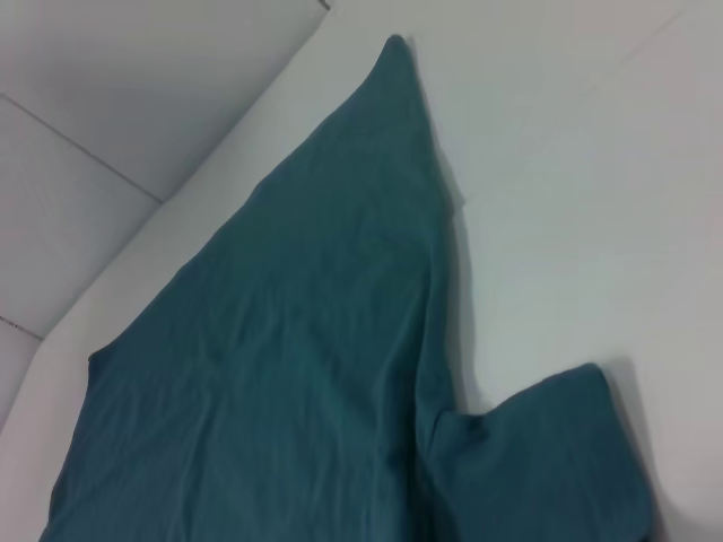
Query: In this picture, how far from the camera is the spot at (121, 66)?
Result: Looks like 90.9 cm.
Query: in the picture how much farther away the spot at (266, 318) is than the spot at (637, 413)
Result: Something like 28.4 cm.
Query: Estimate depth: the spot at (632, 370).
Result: Around 25.3 cm.
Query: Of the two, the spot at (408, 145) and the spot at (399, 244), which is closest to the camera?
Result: Going with the spot at (399, 244).
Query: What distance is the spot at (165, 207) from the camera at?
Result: Roughly 102.5 cm from the viewpoint.
